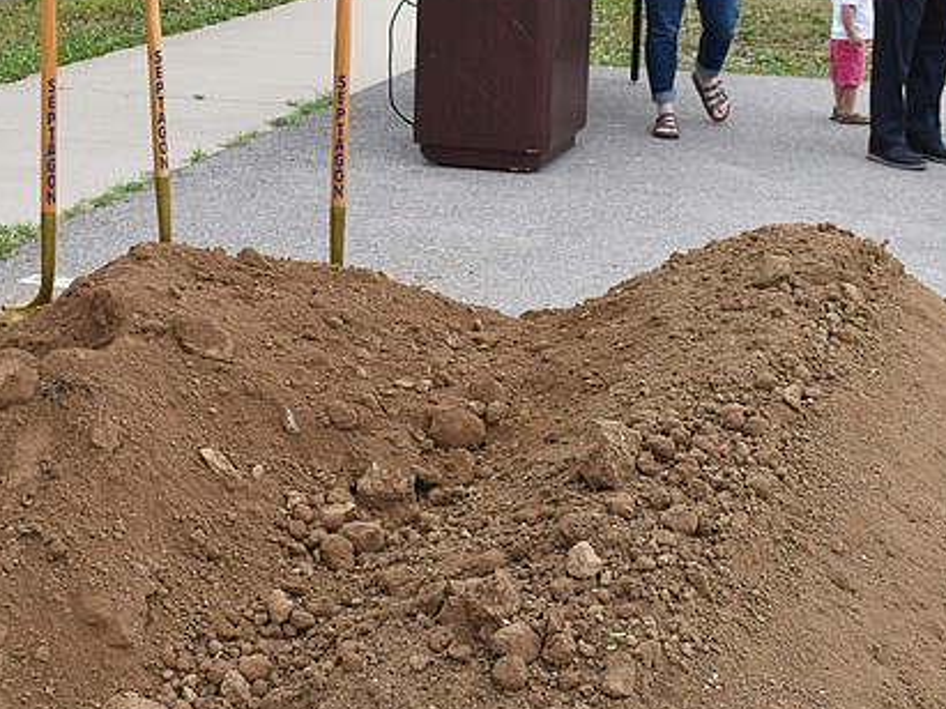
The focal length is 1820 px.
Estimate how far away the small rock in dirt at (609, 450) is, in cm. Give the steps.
Edge pixels: (608, 419), (608, 490)
True size ≈ 13.5 cm
Size in pixels = 490 - 419 = 71 px
Depth = focal length · true size / size in pixels = 1820 · 13.5 / 71 = 346.1 cm
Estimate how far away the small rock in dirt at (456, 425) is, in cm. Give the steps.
Edge pixels: (426, 427), (486, 428)
True size ≈ 13.1 cm
Size in pixels = √((486 - 426)² + (428 - 427)²) = 60 px
Depth = focal length · true size / size in pixels = 1820 · 13.1 / 60 = 397.4 cm
